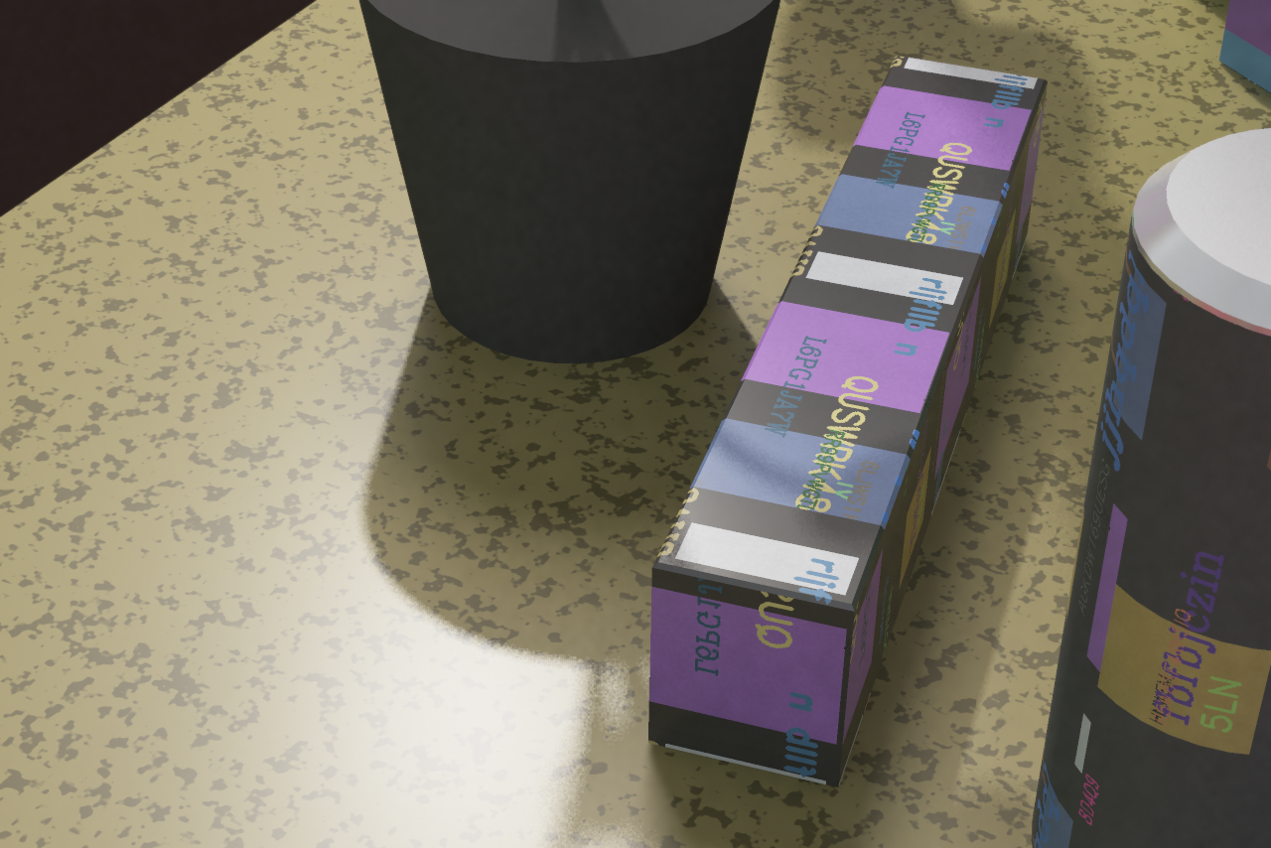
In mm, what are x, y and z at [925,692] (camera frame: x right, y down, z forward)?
(54, 50, 444)

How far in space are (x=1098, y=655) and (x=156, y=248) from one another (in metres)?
0.28

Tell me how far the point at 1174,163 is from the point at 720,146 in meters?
0.17

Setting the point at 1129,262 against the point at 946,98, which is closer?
the point at 1129,262

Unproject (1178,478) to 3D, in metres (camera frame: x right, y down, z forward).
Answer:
(0.076, 0.008, 0.335)

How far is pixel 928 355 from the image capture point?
1.493ft

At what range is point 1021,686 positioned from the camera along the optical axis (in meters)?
0.45

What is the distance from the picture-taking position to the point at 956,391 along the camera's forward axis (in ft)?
1.59

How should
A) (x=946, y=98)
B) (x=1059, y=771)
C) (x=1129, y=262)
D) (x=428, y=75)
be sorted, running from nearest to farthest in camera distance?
(x=1129, y=262) → (x=1059, y=771) → (x=428, y=75) → (x=946, y=98)

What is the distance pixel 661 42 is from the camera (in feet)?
1.55

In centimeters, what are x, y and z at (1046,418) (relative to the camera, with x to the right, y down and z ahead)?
(8.8, -0.1, 51.2)

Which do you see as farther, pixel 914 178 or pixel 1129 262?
pixel 914 178

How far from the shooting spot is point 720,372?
0.52m

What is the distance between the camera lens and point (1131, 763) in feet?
1.21

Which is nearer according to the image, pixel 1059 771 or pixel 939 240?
pixel 1059 771

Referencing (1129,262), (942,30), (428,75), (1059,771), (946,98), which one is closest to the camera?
(1129,262)

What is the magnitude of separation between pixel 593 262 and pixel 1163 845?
189mm

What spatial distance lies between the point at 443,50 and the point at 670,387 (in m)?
0.09

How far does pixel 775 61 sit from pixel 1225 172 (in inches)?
12.18

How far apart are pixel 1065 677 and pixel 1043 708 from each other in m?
0.06

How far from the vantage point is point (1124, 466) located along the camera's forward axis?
0.34 metres

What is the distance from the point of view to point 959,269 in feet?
1.57

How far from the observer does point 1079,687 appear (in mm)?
373
